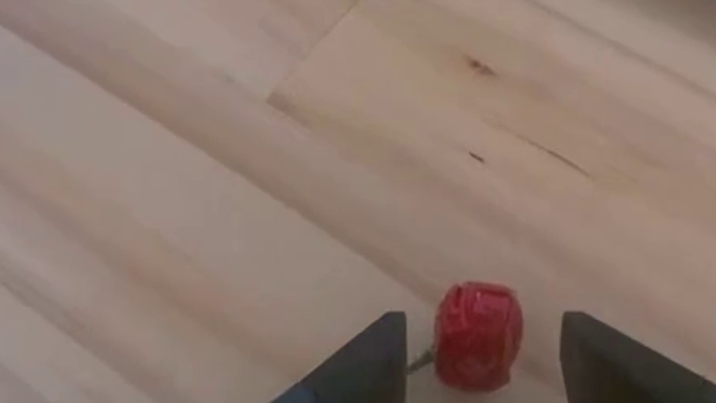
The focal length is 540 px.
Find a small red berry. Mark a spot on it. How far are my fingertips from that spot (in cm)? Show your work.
Where the fingertips would meet: at (492, 328), depth ≈ 10.9 cm
Small red berry: at (478, 335), depth ≈ 11.6 cm
Ahead = object depth − fingertip depth = 11.6 − 10.9 = 0.7 cm
Right of the fingertips ≈ -0.2 cm
Down from the fingertips ≈ 0.3 cm
Total distance = √(ahead² + right² + down²) = √(0.7² + (-0.2)² + 0.3²) = 0.8 cm
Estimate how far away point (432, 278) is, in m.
0.14
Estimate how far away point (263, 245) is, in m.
0.14
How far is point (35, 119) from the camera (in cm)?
15.3
